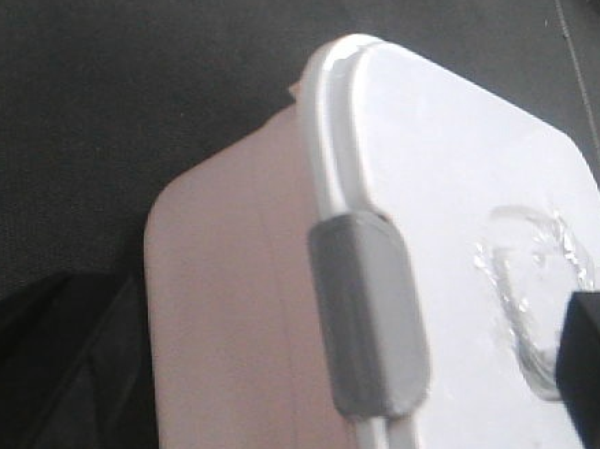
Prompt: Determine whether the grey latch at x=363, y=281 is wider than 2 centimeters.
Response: yes

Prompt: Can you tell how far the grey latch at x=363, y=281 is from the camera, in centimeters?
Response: 22.3 centimeters

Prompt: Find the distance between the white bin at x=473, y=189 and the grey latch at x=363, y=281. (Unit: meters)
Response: 0.105 meters

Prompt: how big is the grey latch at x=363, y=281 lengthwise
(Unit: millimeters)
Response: 65 millimeters

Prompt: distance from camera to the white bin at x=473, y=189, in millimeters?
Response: 308 millimeters

